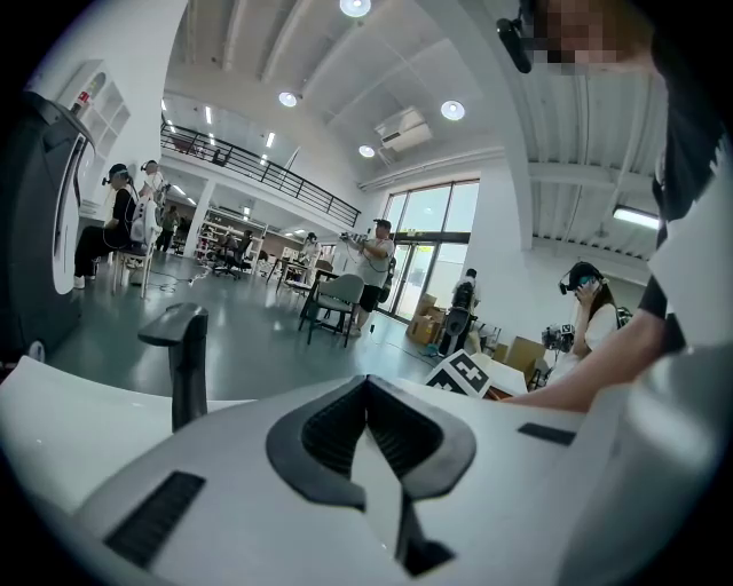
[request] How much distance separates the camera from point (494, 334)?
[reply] 2490 millimetres, roughly.
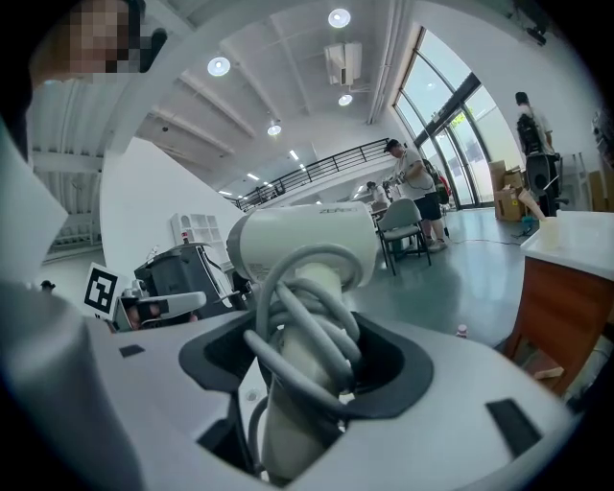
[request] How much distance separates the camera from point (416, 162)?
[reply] 1379 millimetres, roughly.
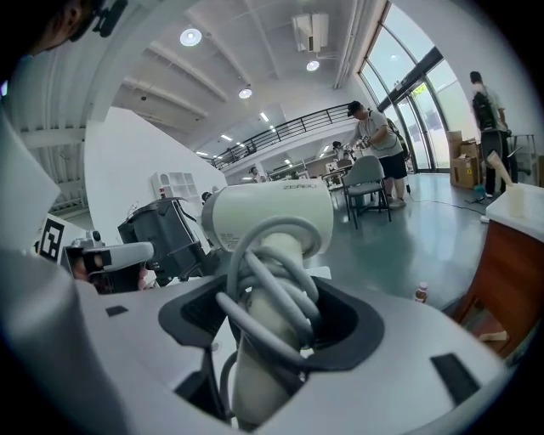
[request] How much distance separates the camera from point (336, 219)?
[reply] 1897 millimetres, roughly.
